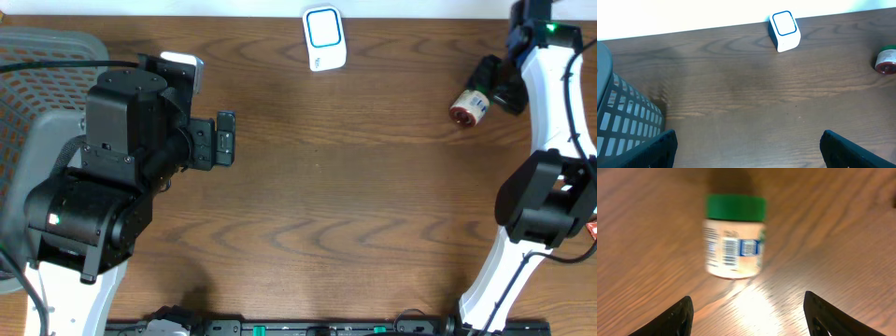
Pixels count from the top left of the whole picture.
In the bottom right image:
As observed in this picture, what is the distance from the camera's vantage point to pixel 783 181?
193 millimetres

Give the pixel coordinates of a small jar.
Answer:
[734, 238]

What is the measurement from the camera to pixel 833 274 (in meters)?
0.223

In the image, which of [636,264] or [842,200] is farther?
[636,264]

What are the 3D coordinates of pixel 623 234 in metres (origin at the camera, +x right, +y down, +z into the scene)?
(-0.172, -0.024, 0.212)

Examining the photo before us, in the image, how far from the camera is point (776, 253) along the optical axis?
0.710 ft

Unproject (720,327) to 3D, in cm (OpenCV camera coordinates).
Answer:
(-4.0, 12.6, 24.7)

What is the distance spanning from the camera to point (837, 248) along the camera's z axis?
0.213 m

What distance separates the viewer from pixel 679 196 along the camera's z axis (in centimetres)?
19.9

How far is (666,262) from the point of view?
221 millimetres

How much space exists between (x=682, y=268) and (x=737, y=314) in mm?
112

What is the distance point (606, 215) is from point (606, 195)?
0.089 ft

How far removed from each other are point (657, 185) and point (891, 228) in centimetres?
32.1

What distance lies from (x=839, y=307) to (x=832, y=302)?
0.048 ft

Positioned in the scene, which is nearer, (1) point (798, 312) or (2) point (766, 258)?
(2) point (766, 258)

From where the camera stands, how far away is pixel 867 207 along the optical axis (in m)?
0.200

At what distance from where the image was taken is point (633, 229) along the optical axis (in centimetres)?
21.0

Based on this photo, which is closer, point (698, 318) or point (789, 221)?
point (789, 221)
